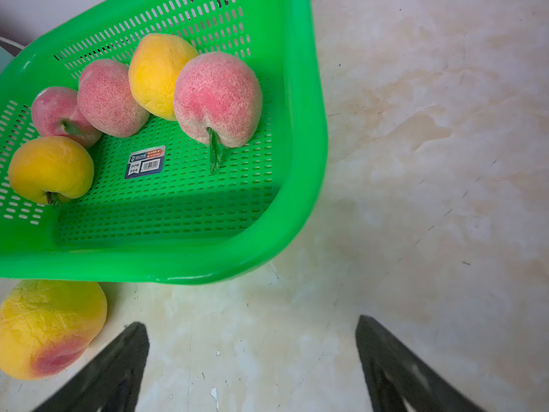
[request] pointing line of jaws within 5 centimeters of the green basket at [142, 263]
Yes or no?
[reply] No
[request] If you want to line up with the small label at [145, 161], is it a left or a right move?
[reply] Left
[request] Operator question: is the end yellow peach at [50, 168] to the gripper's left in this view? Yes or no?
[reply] Yes
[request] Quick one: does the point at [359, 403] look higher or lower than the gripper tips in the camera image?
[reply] Lower
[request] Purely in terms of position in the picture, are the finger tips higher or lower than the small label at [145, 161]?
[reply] Lower
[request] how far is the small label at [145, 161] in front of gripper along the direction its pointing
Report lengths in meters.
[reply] 0.209 meters
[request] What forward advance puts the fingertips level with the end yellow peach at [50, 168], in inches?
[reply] 7.0 inches
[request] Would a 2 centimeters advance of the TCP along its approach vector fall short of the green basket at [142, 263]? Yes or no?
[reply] Yes
